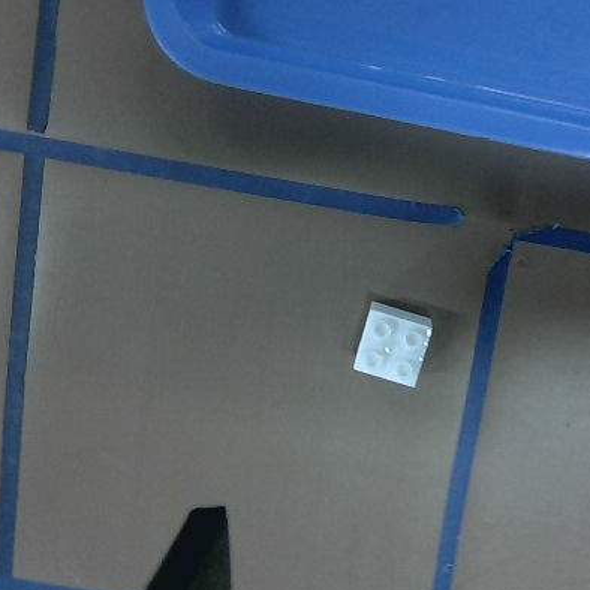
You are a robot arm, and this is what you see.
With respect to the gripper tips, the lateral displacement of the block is 1.0 cm to the left.
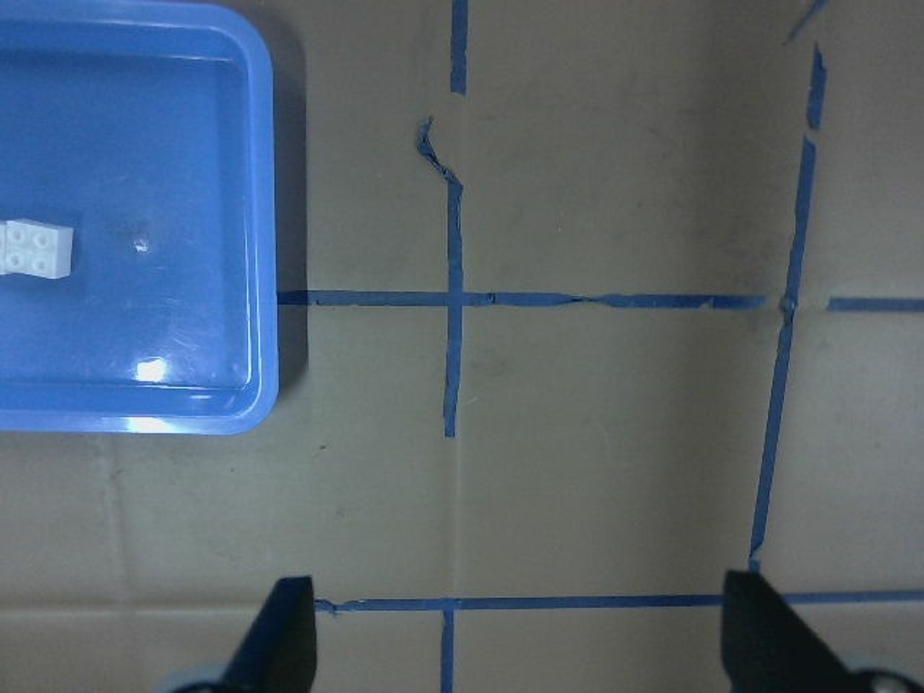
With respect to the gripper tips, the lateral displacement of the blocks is 28.5 cm to the left.
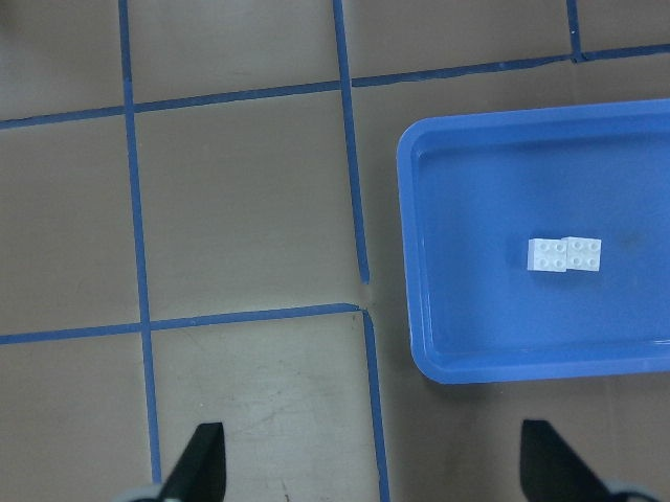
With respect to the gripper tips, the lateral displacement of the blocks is 21.6 cm to the right.
